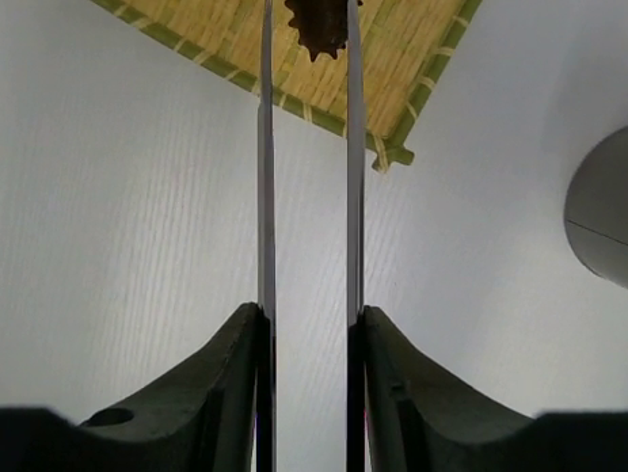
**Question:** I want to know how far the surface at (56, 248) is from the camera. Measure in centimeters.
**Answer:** 31.5 cm

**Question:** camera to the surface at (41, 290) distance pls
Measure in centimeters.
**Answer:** 32.1 cm

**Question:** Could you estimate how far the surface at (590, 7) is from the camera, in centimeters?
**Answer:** 30.4 cm

